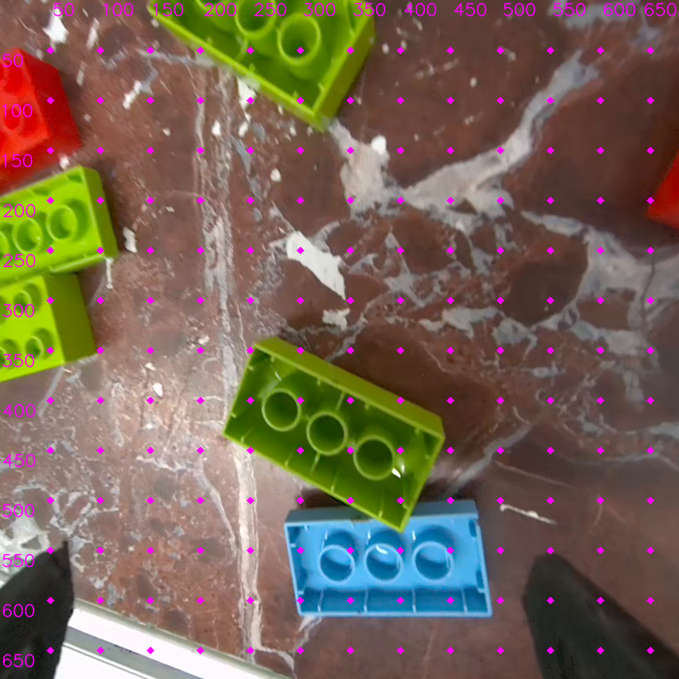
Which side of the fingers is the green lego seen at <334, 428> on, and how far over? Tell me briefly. It's 16 millimetres right.
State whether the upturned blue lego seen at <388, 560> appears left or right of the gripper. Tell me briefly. That's right.
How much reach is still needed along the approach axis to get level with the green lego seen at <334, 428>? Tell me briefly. Still 58 millimetres.
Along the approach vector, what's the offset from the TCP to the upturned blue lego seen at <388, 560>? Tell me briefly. The upturned blue lego seen at <388, 560>: 44 millimetres.
